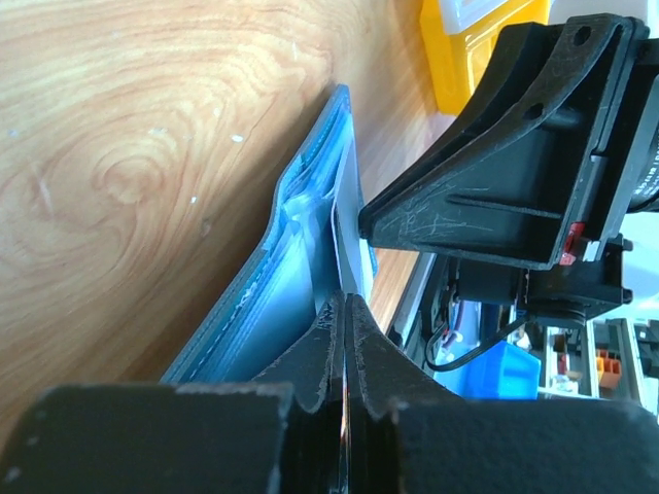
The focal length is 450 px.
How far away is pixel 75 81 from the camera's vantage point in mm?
83

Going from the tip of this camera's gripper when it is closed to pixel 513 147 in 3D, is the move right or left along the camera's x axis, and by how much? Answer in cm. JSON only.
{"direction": "right", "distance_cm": 6.8}

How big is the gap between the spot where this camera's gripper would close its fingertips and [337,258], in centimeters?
2.2

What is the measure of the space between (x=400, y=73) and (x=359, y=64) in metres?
0.067

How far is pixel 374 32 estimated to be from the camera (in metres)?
0.219

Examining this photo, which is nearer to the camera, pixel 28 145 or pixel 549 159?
pixel 28 145

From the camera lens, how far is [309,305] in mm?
148

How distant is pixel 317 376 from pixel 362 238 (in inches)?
4.46

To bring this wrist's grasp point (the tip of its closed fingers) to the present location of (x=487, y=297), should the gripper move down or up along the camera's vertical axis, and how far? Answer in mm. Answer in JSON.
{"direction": "down", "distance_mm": 30}

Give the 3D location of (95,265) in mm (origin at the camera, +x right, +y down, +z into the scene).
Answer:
(-46, 4, 90)

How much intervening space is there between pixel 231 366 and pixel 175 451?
0.280 ft

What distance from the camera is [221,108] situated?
12.0cm

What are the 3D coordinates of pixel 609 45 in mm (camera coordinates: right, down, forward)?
(104, -75, 160)

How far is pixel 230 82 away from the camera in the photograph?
123 mm

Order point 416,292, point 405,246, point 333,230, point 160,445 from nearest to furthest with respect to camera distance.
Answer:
point 160,445 → point 333,230 → point 405,246 → point 416,292

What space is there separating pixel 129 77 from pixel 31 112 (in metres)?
0.023

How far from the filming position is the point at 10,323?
0.076 meters

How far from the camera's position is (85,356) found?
8.9cm

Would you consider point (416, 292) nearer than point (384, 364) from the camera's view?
No

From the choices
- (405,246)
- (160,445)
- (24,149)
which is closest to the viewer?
(160,445)

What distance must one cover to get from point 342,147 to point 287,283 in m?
0.059

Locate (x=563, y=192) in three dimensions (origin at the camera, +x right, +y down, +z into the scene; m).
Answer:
(0.095, -0.022, 0.176)

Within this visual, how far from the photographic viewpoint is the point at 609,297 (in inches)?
14.10

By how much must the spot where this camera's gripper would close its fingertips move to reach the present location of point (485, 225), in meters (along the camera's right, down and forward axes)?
(0.061, -0.028, 0.037)

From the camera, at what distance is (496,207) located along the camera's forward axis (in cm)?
18.0

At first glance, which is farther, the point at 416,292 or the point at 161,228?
the point at 416,292

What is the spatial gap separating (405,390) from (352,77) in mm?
160
